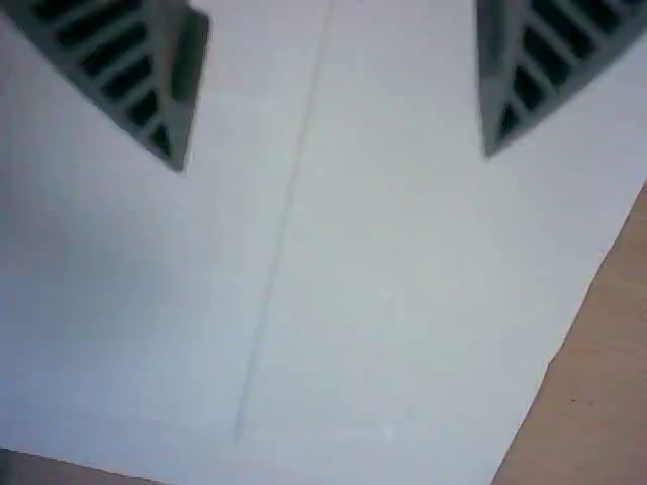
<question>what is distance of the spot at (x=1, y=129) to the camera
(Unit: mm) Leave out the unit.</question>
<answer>221</answer>
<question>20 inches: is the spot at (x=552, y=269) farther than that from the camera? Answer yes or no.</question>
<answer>no</answer>
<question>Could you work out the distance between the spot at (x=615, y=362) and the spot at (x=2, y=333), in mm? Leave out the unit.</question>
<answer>351</answer>
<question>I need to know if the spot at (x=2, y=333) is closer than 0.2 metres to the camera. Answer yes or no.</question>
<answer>no</answer>
